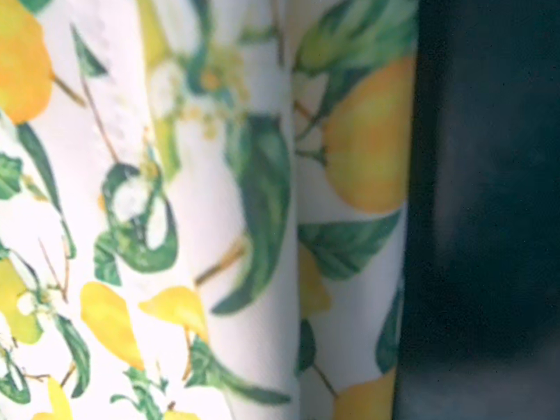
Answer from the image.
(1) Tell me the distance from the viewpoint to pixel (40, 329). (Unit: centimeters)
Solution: Approximately 13.6 centimeters.
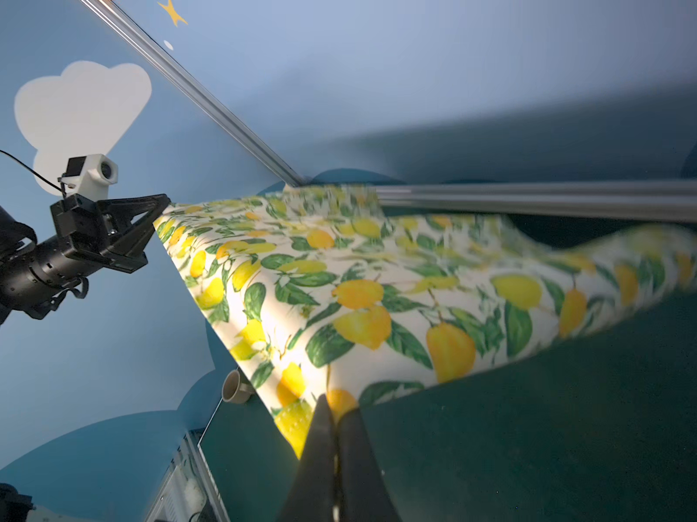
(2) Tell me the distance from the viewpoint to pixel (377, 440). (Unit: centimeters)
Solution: Approximately 48.6 centimeters.
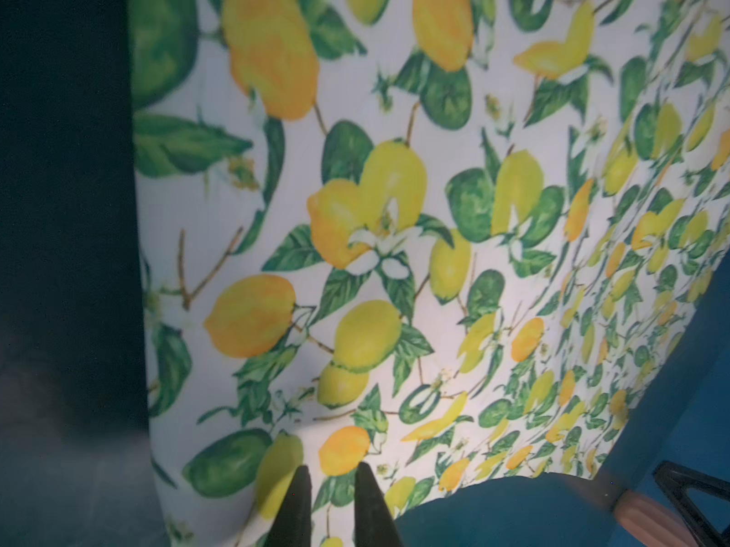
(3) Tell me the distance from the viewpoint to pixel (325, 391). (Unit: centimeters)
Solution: Approximately 10.1 centimeters.
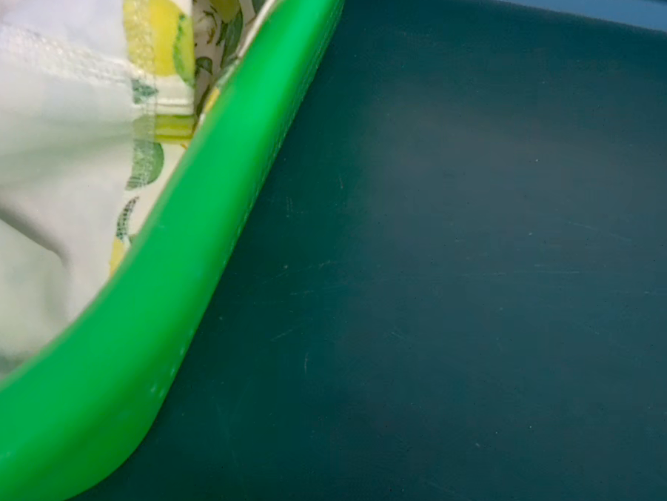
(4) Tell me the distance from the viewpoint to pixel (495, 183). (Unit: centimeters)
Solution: Approximately 23.8 centimeters.
